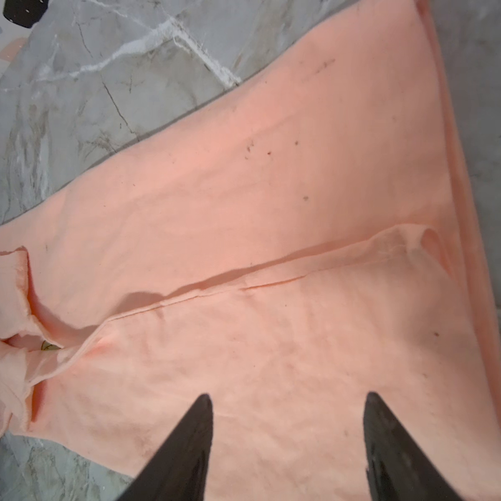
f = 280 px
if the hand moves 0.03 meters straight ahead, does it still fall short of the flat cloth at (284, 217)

Yes

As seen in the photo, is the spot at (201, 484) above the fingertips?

No

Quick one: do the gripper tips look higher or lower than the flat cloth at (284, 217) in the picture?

Lower

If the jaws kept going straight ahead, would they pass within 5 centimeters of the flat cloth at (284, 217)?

Yes

